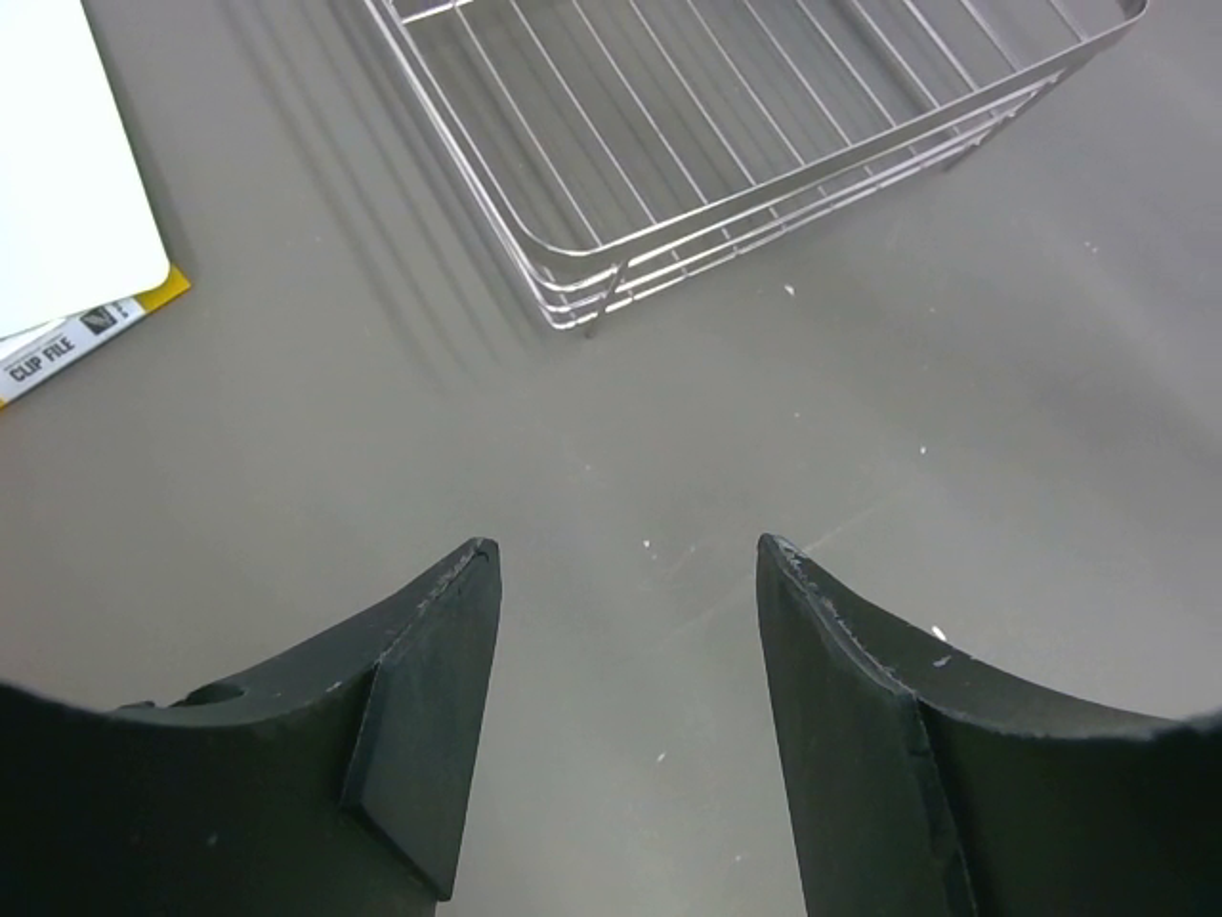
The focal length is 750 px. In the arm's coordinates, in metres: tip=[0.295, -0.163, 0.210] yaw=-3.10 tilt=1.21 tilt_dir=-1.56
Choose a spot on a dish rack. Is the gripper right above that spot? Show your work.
Dish rack: at (634, 142)
Going straight down, the gripper lands at: (589, 648)
Gap right in the picture ≈ 0.018 m
Gap up in the picture ≈ 0.266 m
Picture right, in the arm's axes = (cos(yaw), sin(yaw)) = (cos(-3.10), sin(-3.10)) = (-0.999, -0.042)
Picture up, in the arm's axes = (-sin(yaw), cos(yaw)) = (0.042, -0.999)
Move = gap right · picture right + gap up · picture up = 0.018 · (-0.999, -0.042) + 0.266 · (0.042, -0.999) = (-0.007, -0.266) m
Target = tip + move = (0.295, -0.163) + (-0.007, -0.266) = (0.288, -0.429) m
Length of the move = √((-0.007)² + (-0.266)²) = 0.266 m
Lined up (within 0.02 m)? 0.266 ≥ 0.02, so no
